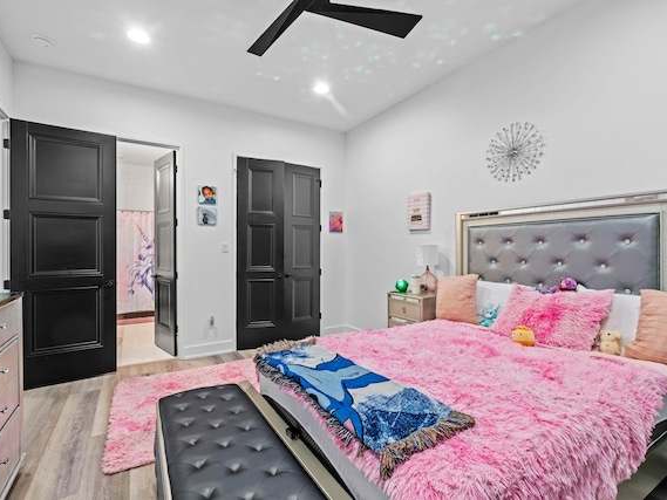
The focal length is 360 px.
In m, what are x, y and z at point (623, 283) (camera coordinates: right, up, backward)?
(1.85, -0.22, -2.24)

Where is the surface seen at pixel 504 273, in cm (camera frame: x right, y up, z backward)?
(144, -20, -295)

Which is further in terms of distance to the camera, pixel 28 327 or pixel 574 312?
pixel 28 327

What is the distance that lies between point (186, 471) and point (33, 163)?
3.28m

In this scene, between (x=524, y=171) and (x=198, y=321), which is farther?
(x=198, y=321)

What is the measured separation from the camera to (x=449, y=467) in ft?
3.19

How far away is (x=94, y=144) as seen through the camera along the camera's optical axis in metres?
3.47

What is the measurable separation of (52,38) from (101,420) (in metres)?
3.00

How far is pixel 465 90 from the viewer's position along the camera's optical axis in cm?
336

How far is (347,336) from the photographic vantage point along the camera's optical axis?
93.2 inches

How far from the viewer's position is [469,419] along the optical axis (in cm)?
119

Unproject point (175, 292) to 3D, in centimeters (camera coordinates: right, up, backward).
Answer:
(-177, -47, -401)

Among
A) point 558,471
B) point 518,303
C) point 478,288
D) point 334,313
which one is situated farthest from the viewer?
point 334,313

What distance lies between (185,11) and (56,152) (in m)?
1.85

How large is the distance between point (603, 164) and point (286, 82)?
2.88 meters

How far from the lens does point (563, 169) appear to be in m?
2.61

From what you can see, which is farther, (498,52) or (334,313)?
(334,313)

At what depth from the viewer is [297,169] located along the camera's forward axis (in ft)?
15.4

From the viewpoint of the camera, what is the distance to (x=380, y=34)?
2852 mm

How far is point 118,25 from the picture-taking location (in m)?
2.71

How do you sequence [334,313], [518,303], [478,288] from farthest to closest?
[334,313]
[478,288]
[518,303]

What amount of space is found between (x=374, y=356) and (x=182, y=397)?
1.04 m

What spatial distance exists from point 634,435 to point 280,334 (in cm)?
372
